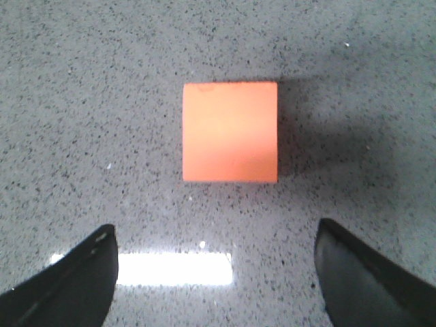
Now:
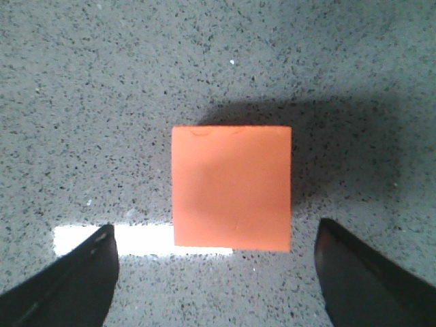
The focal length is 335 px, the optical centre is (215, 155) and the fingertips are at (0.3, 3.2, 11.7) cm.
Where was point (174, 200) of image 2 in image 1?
[184, 143]
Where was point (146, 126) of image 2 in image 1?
[160, 101]
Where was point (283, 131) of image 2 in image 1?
[271, 86]
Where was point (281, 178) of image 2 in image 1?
[269, 122]
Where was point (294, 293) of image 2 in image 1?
[284, 243]
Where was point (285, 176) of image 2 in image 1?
[273, 120]
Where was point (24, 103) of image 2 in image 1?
[57, 83]
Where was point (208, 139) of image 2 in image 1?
[211, 93]
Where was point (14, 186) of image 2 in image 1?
[45, 152]
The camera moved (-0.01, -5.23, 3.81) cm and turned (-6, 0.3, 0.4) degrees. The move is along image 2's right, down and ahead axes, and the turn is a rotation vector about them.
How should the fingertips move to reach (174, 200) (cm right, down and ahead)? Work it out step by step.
Same point in image 1: (184, 143)
Lens distortion: small
Corrected for the turn = (184, 143) rotated by (6, -0.3, -0.4) degrees = (182, 108)
Shift in y = 108 - 200 = -92 px
Pixels from centre = 108 - 155 = -47 px
Depth = (focal length · move down - pixels from centre · move ahead) / shift = (335 · (-5.23) - (-47) · 3.81) / (-92) = (-1752.05 - (-179.07)) / (-92) = -1572.98 / (-92) = 17.1 cm
Right of the camera = (x - centre x) · depth / focal length = (174 - 215) · 17.1 / 335 = -2.1 cm
Down from the camera = (y - centre y) · depth / focal length = (200 - 155) · 17.1 / 335 = 2.3 cm
From the fingertips = (right, down, depth) - fingertips = (-2.1, 2.3, 17.1) - (0.3, 3.2, 11.7) = (-2.4, -0.9, 5.4) cm
Is that point where the fingertips would close? no
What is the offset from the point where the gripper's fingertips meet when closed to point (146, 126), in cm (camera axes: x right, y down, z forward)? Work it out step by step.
Same point in image 1: (160, 101)
Lens distortion: small
Corrected for the turn = (160, 101) rotated by (6, -0.3, -0.4) degrees = (156, 65)
Shift in y = 65 - 126 = -61 px
Pixels from centre = 65 - 155 = -90 px
Depth = (focal length · move down - pixels from centre · move ahead) / shift = (335 · (-5.23) - (-90) · 3.81) / (-61) = (-1752.05 - (-342.9)) / (-61) = -1409.15 / (-61) = 23.1 cm
Right of the camera = (x - centre x) · depth / focal length = (146 - 215) · 23.1 / 335 = -4.8 cm
Down from the camera = (y - centre y) · depth / focal length = (126 - 155) · 23.1 / 335 = -2.0 cm
From the fingertips = (right, down, depth) - fingertips = (-4.8, -2.0, 23.1) - (0.3, 3.2, 11.7) = (-5.1, -5.2, 11.4) cm
Is that point where the fingertips would close? no
